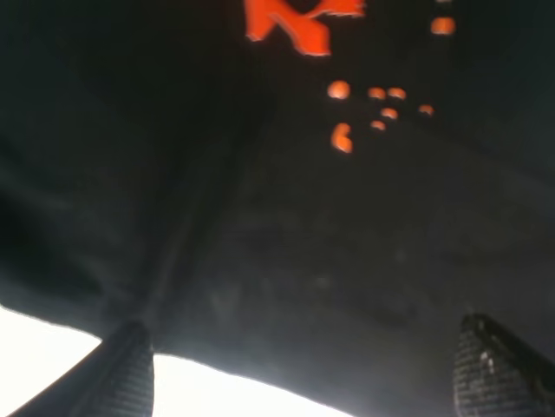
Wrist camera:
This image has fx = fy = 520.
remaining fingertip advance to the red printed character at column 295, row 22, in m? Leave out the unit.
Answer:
0.074
